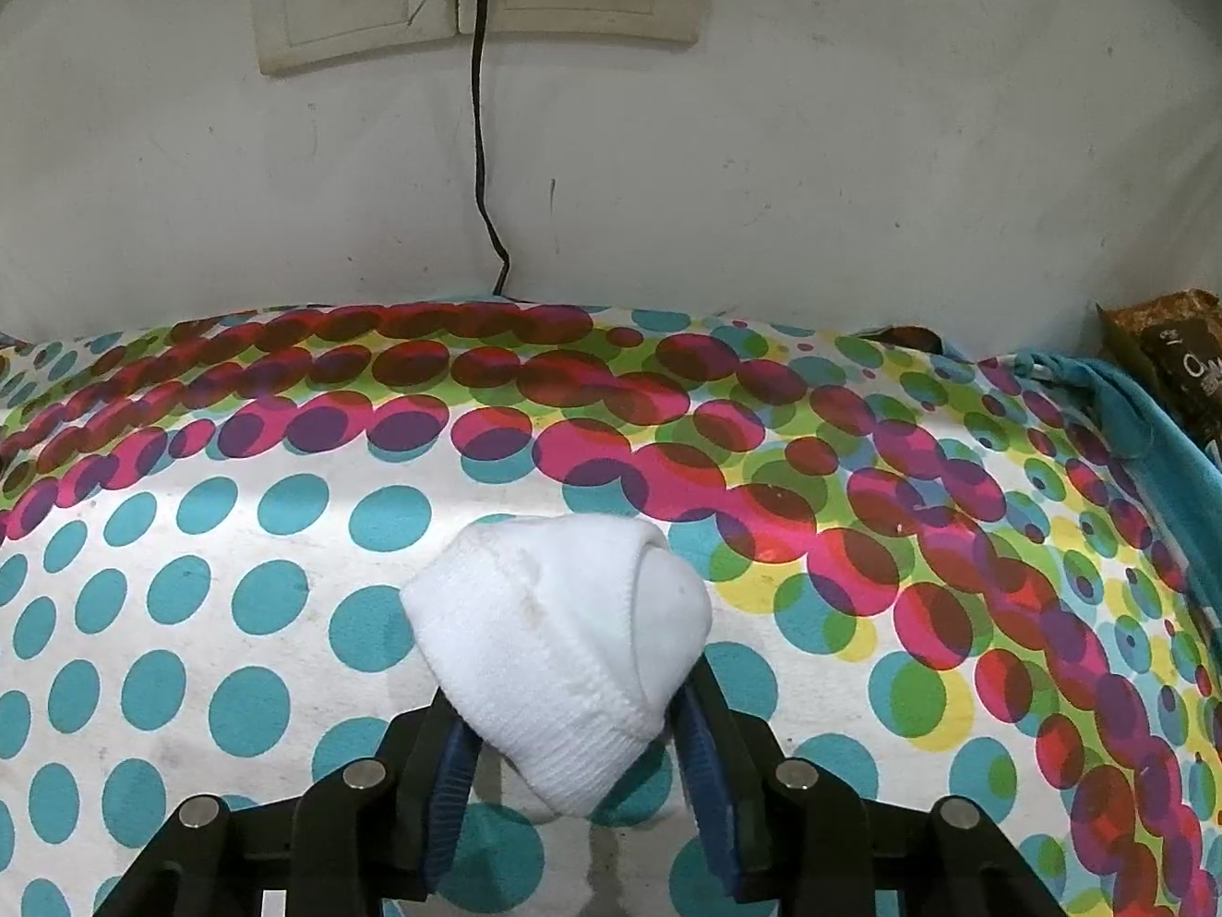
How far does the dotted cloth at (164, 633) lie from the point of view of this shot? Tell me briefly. The range from the camera to the dotted cloth at (164, 633) is 12.8 cm.
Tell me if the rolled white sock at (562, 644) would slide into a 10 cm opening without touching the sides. Yes
